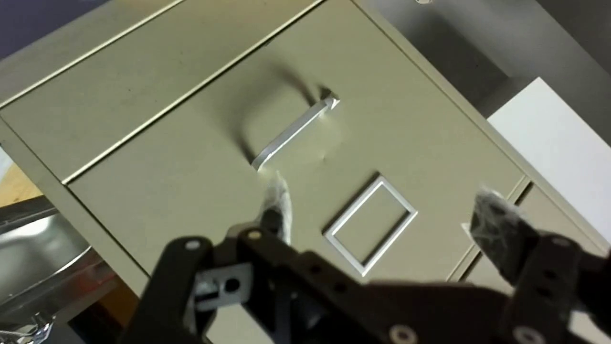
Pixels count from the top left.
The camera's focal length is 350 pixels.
How much distance separates the camera from the surface at [293, 54]? Answer in mm.

396 mm.

How much distance separates the camera from the surface at [451, 218]? Answer in mm.

390 mm.

How much distance separates the camera from the surface at [120, 82]? Answer in mm.

344 mm.

